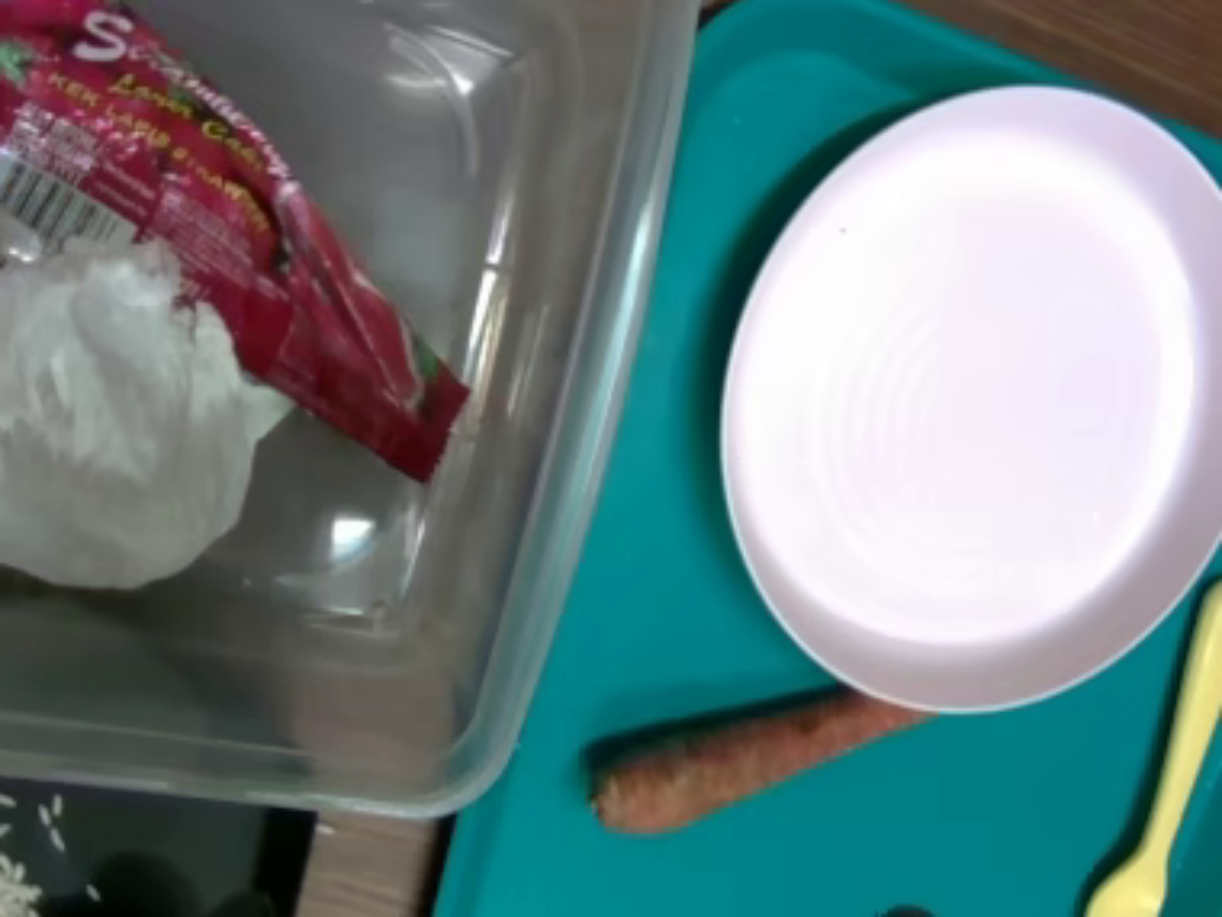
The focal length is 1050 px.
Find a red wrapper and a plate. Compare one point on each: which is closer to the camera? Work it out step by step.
Red wrapper: at (104, 143), depth ≈ 24.4 cm
Plate: at (998, 394), depth ≈ 33.3 cm
Comparison: 24.4 < 33.3
Answer: red wrapper
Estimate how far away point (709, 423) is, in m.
0.32
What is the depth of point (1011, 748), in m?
0.37
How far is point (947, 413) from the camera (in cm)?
33.0
